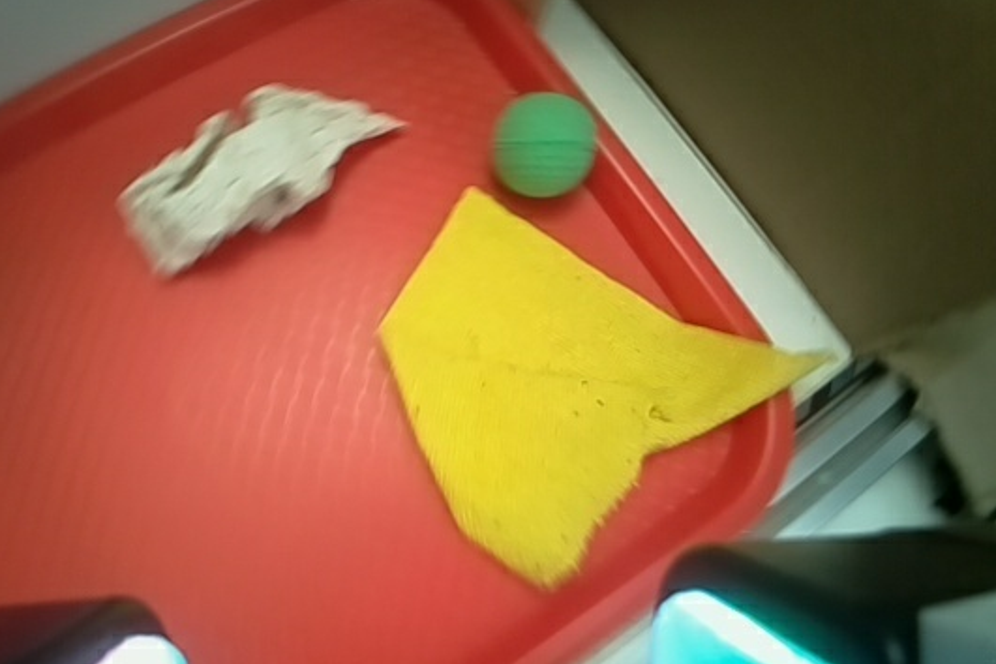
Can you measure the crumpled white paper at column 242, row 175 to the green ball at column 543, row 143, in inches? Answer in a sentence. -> The estimated distance from the green ball at column 543, row 143 to the crumpled white paper at column 242, row 175 is 4.8 inches.
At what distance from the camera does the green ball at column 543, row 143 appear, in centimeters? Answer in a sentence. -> Looking through the camera, the green ball at column 543, row 143 is about 24.2 centimeters away.
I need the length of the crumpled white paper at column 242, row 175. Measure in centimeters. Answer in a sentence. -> The longest measurement of the crumpled white paper at column 242, row 175 is around 10.9 centimeters.
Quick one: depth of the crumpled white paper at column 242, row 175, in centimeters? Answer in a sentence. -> The depth of the crumpled white paper at column 242, row 175 is 25.1 centimeters.
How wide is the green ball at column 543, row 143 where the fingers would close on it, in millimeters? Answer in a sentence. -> To fit around the green ball at column 543, row 143, the fingers should spread 42 millimeters.
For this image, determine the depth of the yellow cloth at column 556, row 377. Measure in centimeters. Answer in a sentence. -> The camera is separated from the yellow cloth at column 556, row 377 by 24.9 centimeters.
